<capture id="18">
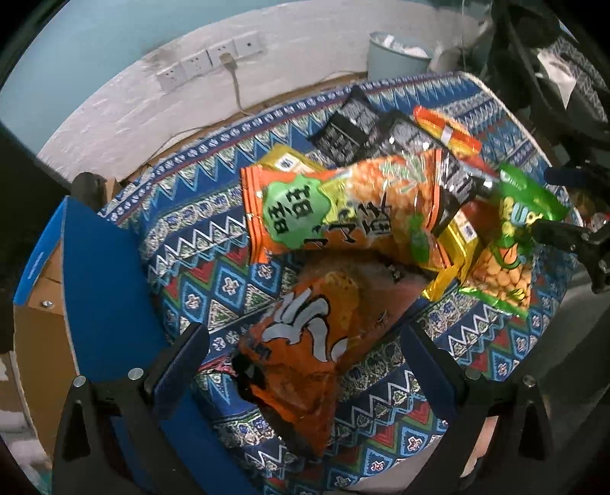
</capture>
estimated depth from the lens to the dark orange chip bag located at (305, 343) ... 5.1 inches
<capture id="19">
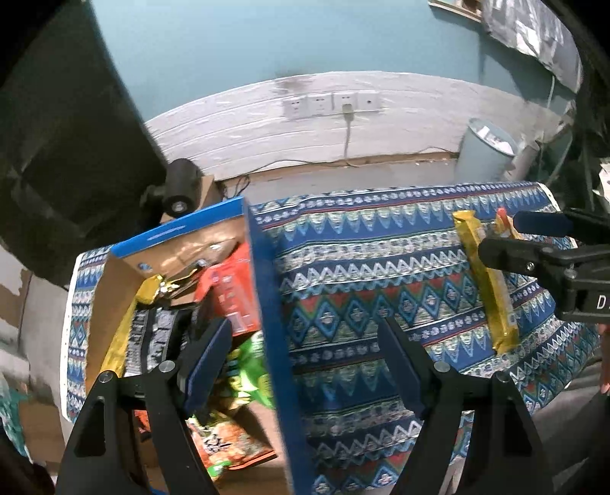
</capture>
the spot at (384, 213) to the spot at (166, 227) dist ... 11.6 inches
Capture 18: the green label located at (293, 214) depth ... 6.1 inches
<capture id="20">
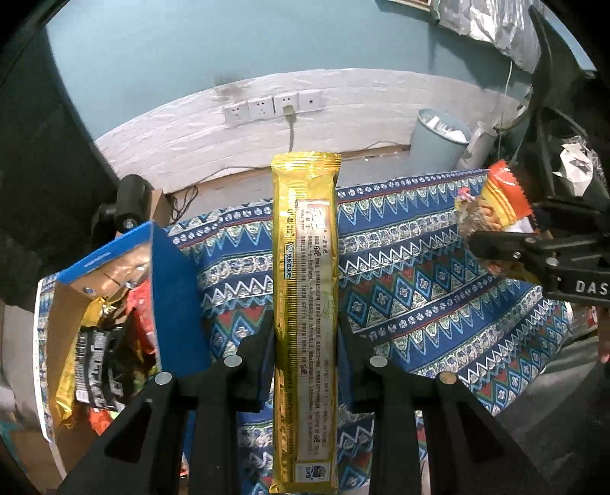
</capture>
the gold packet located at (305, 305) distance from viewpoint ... 4.1 inches
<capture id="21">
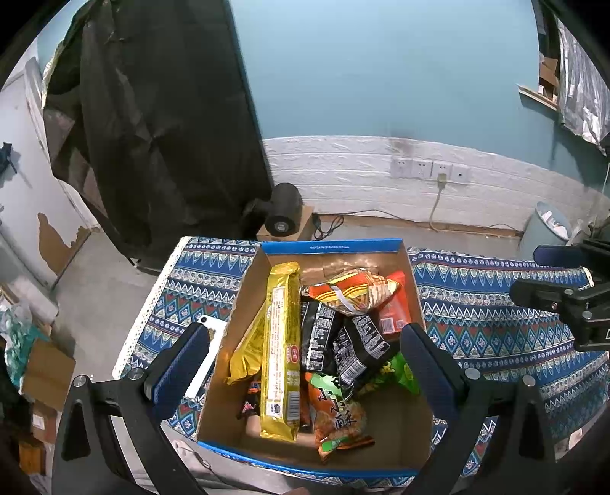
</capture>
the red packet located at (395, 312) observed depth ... 10.9 inches
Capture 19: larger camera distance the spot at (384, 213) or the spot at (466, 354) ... the spot at (384, 213)
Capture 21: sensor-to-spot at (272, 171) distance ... 37.6 inches
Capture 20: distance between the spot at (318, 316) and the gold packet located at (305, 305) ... 0.3 inches
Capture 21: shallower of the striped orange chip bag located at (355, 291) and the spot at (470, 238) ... the striped orange chip bag located at (355, 291)
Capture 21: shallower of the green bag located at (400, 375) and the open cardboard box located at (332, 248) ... the green bag
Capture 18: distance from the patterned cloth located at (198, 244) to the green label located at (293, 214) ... 4.1 inches
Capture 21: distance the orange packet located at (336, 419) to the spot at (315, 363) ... 2.9 inches
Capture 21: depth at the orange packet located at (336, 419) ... 8.4 inches
